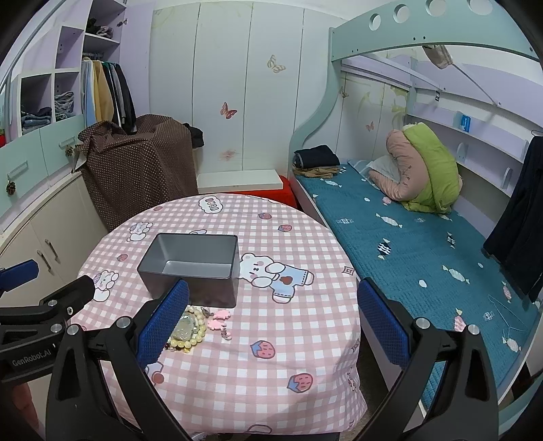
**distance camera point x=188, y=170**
1169 millimetres

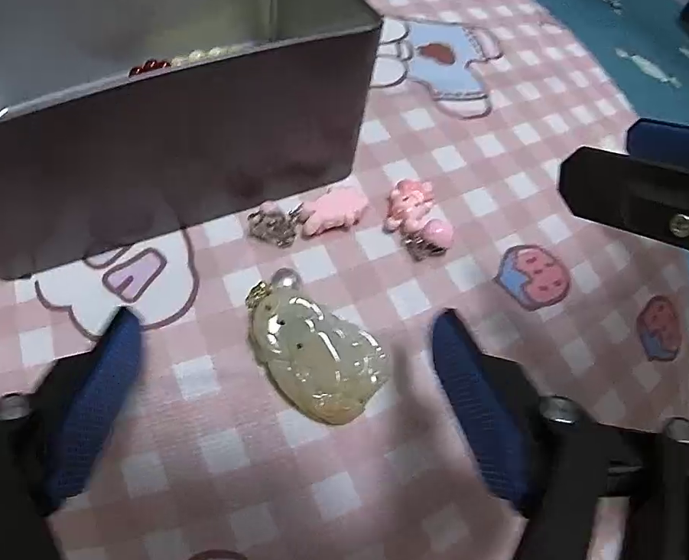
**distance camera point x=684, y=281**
179 millimetres

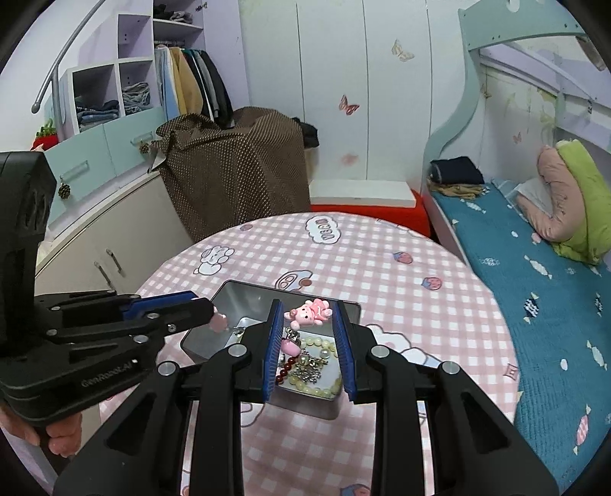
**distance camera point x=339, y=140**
1360 millimetres

